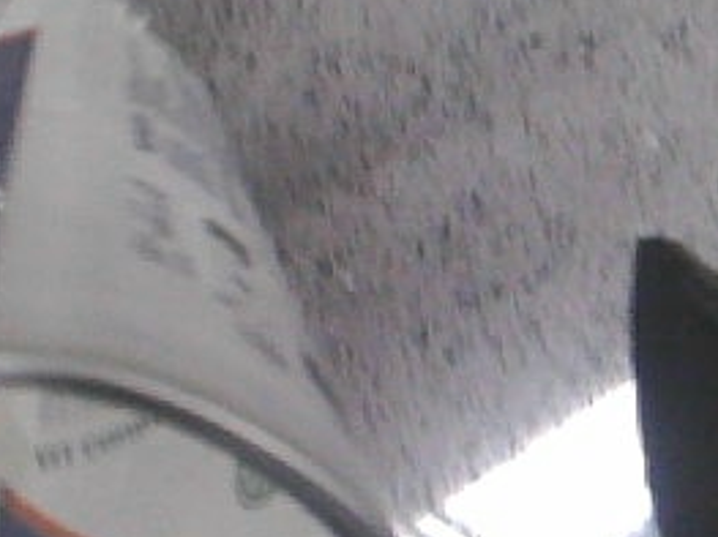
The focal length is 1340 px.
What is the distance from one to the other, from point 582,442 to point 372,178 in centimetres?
7.2

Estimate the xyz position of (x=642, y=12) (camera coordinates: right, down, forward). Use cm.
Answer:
(6.5, -5.8, 30.4)

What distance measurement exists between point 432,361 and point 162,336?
0.640 feet

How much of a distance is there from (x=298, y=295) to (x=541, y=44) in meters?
0.079

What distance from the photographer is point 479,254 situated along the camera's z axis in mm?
301

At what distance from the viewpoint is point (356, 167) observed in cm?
30.0

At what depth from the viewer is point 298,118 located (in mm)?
300

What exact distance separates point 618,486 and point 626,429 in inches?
0.47

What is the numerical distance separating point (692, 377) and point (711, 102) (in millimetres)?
204

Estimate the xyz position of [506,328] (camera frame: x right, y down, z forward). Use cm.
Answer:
(3.2, 1.3, 30.1)

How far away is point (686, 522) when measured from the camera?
115 mm

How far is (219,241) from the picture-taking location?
14.4cm

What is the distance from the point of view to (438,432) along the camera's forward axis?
29.9 centimetres

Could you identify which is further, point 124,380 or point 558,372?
point 558,372

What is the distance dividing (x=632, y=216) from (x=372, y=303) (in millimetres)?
61

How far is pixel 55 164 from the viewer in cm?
13.6

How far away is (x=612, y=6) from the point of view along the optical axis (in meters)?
0.304

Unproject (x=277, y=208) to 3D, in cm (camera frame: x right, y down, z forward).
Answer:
(-1.8, -1.3, 29.9)

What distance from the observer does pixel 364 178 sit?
11.81 inches

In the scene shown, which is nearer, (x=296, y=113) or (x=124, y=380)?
(x=124, y=380)
